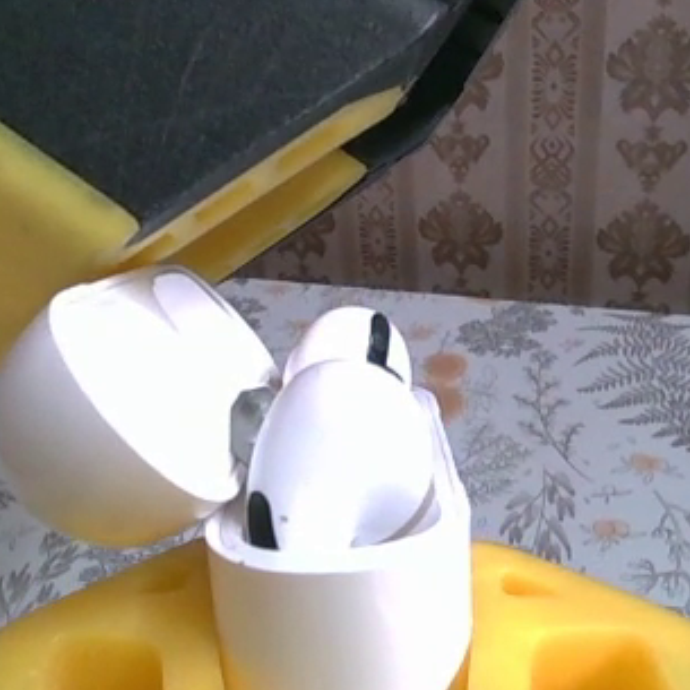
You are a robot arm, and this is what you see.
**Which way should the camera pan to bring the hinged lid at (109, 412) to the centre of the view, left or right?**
left

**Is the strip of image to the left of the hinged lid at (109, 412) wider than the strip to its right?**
no

